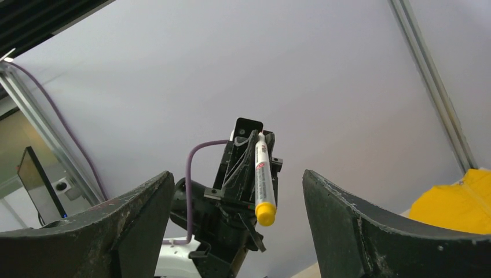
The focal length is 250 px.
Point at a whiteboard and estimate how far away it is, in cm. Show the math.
Position in the image: (162, 68)
Endpoints: (109, 192), (398, 26)
Span in the image = sqrt((398 - 109)**2 + (192 - 26)**2) = 333 px
True span ~ 96.7 cm
Depth = focal length * true span / span in the image = 250 * 96.7 / 333 = 72.6 cm
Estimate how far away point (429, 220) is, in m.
0.613
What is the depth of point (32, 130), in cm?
67.4
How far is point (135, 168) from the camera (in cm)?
72.3
